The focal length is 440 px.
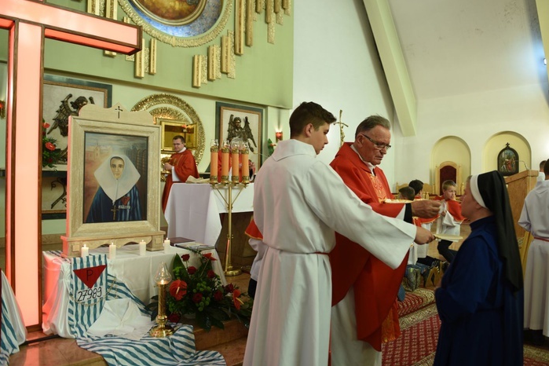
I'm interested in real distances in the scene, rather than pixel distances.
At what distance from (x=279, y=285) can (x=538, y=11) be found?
12.1 metres

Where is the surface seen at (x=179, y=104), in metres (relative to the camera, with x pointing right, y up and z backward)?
(-2.01, 1.67, -9.32)

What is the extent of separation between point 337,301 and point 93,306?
72.6 inches

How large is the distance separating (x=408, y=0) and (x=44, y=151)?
11.0 metres

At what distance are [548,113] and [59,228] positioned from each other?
12.9m

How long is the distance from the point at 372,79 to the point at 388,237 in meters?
13.4

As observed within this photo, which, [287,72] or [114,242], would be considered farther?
[287,72]

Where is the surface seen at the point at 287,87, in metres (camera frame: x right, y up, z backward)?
(0.33, 2.38, -10.98)

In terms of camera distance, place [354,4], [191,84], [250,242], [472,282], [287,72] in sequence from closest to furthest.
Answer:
[472,282]
[250,242]
[191,84]
[287,72]
[354,4]

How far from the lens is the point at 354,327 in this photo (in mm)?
2590

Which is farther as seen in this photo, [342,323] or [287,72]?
[287,72]

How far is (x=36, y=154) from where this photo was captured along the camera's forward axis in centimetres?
310

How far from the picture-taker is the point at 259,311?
2.42m

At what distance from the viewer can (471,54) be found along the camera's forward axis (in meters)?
13.1

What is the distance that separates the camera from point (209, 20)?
9.60 metres

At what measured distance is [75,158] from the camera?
344 centimetres

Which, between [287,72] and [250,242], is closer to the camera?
[250,242]

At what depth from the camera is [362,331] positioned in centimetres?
250

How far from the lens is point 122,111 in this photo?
3.70 metres

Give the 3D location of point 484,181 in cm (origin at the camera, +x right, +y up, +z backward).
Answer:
(105, 1, -220)

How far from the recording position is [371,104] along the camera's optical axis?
1463 cm

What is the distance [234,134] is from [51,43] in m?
4.15

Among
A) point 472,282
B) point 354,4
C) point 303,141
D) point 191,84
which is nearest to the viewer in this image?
point 472,282
